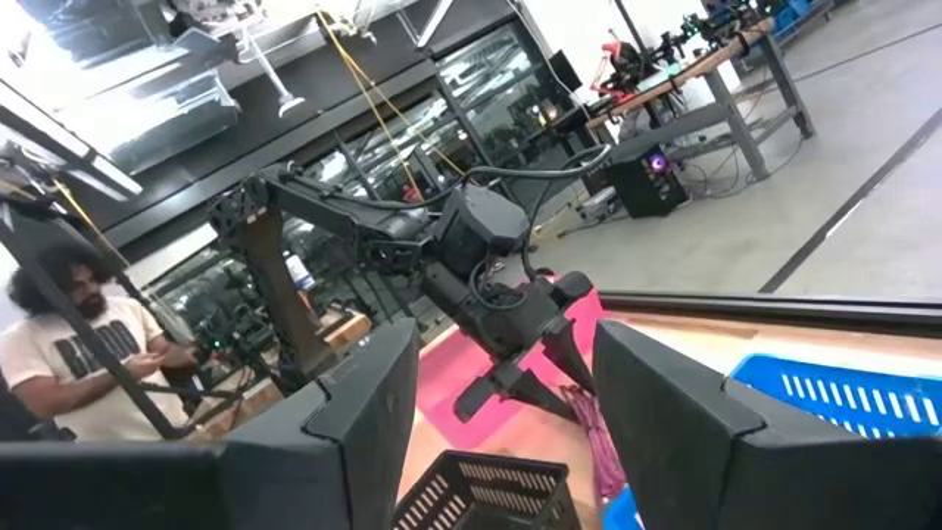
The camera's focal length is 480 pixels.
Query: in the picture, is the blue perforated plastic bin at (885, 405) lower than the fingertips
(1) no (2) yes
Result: (2) yes
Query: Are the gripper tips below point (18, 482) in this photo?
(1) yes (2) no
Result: (2) no
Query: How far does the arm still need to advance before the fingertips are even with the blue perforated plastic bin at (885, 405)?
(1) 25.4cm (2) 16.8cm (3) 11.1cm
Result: (3) 11.1cm
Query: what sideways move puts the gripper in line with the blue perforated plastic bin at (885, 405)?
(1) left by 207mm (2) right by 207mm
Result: (2) right by 207mm
